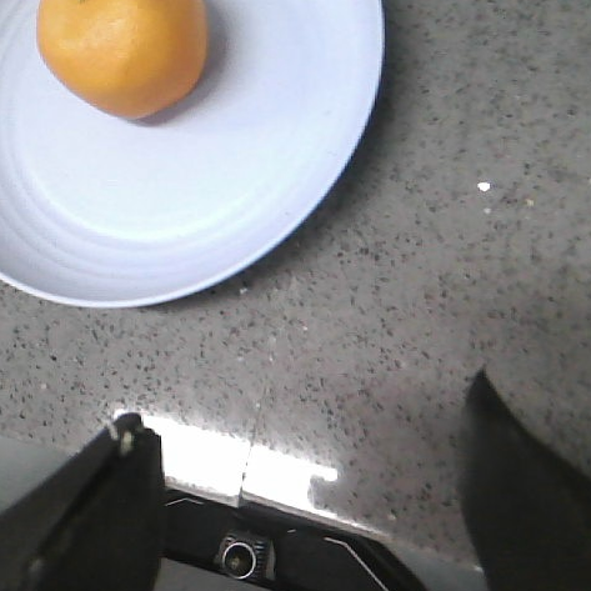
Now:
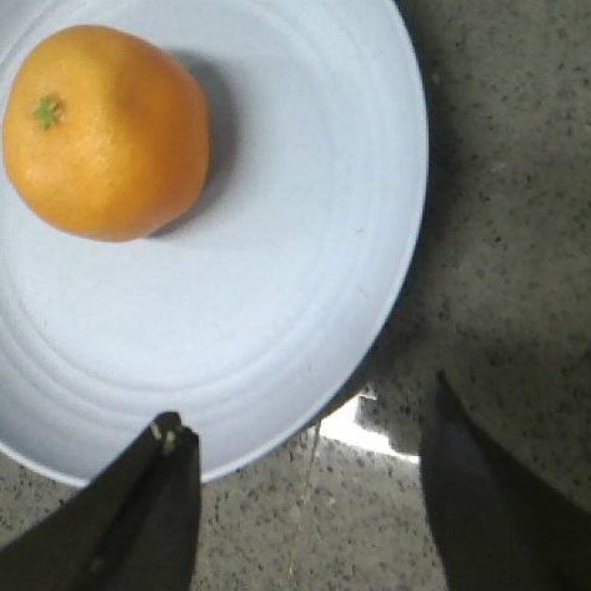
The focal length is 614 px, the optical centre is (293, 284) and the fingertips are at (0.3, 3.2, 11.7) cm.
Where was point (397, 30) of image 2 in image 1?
out of view
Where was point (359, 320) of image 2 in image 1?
[326, 173]
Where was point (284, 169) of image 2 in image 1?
[266, 70]
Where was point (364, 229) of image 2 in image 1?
[332, 110]
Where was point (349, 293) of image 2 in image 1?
[320, 156]
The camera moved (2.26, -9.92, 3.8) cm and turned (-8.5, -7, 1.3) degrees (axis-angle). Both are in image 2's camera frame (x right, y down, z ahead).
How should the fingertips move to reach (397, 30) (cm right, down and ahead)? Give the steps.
Same point in image 1: out of view, so can't triangulate
Depth by eye ≈ 19.8 cm
Right of the camera = (x - centre x) · depth / focal length = (397 - 293) · 19.8 / 614 = 3.4 cm
Down from the camera = (y - centre y) · depth / focal length = (30 - 284) · 19.8 / 614 = -8.2 cm
From the fingertips = (right, down, depth) - fingertips = (3.4, -8.2, 19.8) - (0.3, 3.2, 11.7) = (3.1, -11.4, 8.1) cm
Would closing now pinch that exact spot? no
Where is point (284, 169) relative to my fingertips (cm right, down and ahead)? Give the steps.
Same point in image 1: (266, 70)
Lens distortion: small
With the camera's turn undone = (266, 70) rotated by (8.5, 7, -1.3) degrees = (336, -39)
Shift in y = -39 - 169 = -208 px
Pixels from centre = -39 - 284 = -323 px
Depth = (focal length · move down - pixels from centre · move ahead) / shift = (614 · (-9.92) - (-323) · 3.8) / (-208) = (-6090.88 - (-1227.4)) / (-208) = -4863.48 / (-208) = 23.4 cm
Right of the camera = (x - centre x) · depth / focal length = (284 - 293) · 23.4 / 614 = -0.3 cm
Down from the camera = (y - centre y) · depth / focal length = (169 - 284) · 23.4 / 614 = -4.4 cm
From the fingertips = (right, down, depth) - fingertips = (-0.3, -4.4, 23.4) - (0.3, 3.2, 11.7) = (-0.6, -7.6, 11.7) cm
Would closing now pinch that exact spot? no
